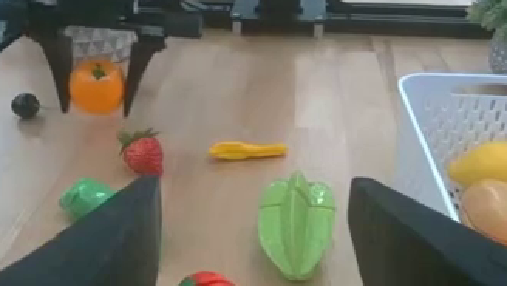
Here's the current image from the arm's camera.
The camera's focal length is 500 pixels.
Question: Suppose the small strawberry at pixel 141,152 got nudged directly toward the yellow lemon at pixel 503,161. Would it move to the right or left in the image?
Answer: Right

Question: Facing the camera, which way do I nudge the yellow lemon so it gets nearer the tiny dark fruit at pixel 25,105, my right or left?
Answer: Right

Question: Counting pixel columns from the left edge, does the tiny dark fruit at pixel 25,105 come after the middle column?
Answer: No

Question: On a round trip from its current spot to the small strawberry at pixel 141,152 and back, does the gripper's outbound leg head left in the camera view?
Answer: Yes

